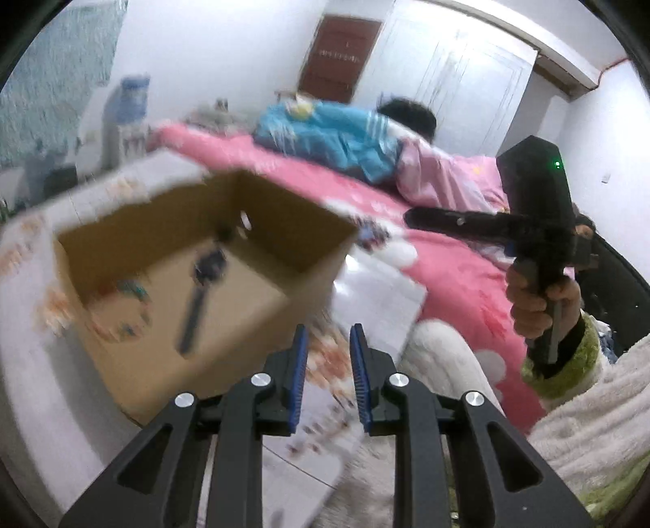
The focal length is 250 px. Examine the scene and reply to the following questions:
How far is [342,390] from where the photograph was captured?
0.26 m

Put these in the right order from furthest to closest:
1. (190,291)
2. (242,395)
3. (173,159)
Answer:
(173,159)
(190,291)
(242,395)

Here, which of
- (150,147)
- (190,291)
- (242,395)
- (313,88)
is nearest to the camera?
(242,395)

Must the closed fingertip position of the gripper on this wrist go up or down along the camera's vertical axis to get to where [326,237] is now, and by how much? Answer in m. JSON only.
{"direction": "up", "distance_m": 0.083}

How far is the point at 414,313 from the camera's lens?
37.7 cm

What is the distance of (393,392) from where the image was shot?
7.3cm

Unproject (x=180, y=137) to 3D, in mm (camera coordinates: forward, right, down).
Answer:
(639, -479, -451)

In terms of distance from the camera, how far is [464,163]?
0.96m

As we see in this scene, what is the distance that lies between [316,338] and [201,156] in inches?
25.11

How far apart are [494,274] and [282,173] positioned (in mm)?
618

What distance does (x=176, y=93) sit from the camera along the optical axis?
1.36 metres

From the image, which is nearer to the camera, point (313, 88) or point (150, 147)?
point (150, 147)

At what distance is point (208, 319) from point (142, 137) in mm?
2011

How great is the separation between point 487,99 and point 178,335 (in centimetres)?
289.4

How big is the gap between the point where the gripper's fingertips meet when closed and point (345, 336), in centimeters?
19.8

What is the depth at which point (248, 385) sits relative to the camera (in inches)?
3.02

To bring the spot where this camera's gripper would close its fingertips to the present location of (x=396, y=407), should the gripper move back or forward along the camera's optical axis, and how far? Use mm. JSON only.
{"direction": "back", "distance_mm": 61}

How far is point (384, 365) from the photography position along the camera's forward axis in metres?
0.09

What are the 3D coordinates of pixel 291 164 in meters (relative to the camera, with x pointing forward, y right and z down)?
(0.683, -0.100, -0.323)

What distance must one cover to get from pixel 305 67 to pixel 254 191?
3141mm

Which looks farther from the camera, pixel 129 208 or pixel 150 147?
pixel 150 147

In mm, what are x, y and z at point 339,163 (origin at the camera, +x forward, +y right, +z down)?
(715, 44, -339)

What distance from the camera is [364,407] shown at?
0.237 ft

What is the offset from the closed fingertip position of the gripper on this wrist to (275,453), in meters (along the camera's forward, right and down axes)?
(0.056, -0.046, 0.132)

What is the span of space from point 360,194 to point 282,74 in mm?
2648

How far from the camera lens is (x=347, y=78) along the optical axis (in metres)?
2.23

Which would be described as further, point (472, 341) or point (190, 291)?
point (472, 341)
